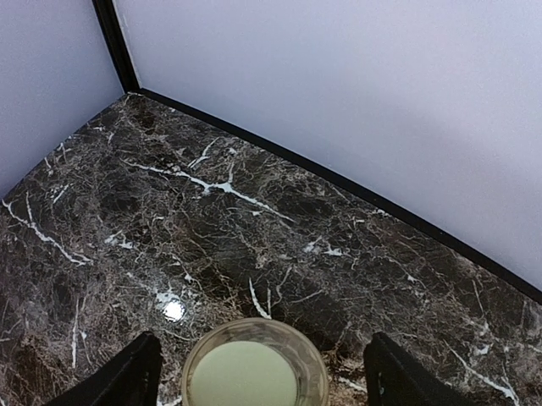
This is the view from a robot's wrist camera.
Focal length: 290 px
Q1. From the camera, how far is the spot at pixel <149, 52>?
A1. About 0.477 m.

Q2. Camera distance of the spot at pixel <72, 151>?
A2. About 0.443 m.

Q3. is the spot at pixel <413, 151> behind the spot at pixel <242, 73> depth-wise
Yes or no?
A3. No.

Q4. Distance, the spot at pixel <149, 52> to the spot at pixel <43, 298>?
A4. About 0.458 m.

